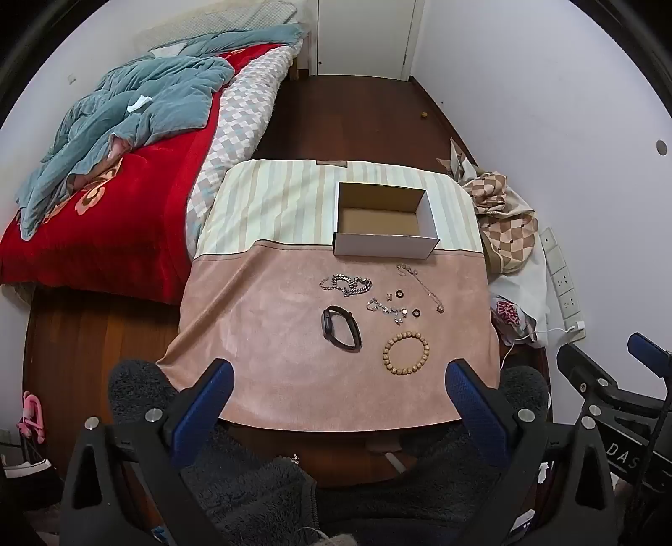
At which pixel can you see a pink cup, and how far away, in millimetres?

pink cup not found

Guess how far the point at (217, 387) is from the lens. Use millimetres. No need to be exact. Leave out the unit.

96

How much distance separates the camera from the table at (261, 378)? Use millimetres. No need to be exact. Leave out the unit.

377

